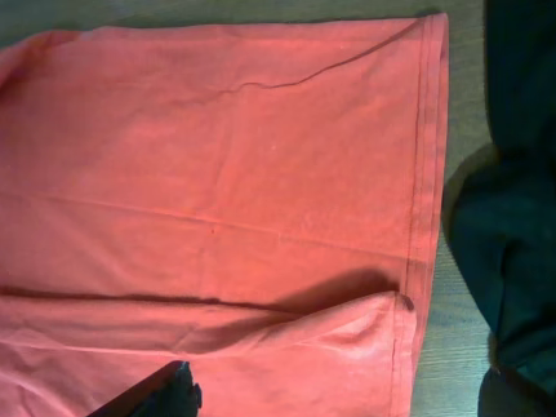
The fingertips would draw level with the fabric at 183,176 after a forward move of 24.9 cm.
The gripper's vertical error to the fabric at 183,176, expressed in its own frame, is 2.8 cm down.
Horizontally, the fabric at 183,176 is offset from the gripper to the left.
